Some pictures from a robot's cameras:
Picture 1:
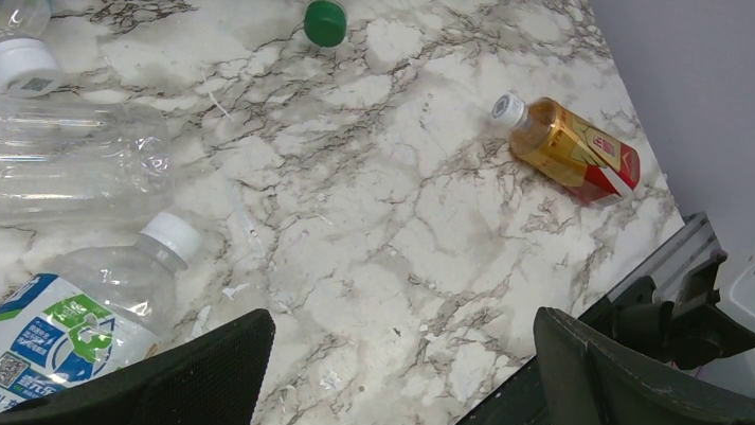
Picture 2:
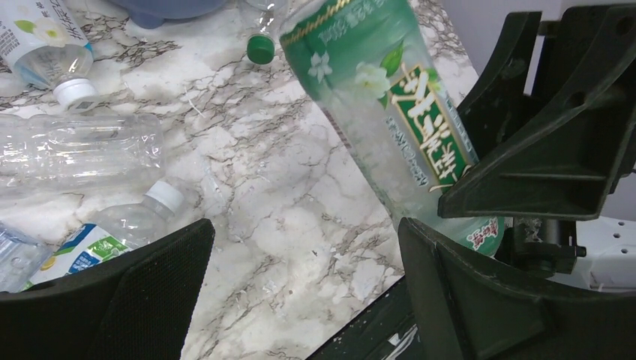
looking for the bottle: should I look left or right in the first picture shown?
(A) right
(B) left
(A)
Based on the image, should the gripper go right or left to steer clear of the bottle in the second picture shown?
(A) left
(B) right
(B)
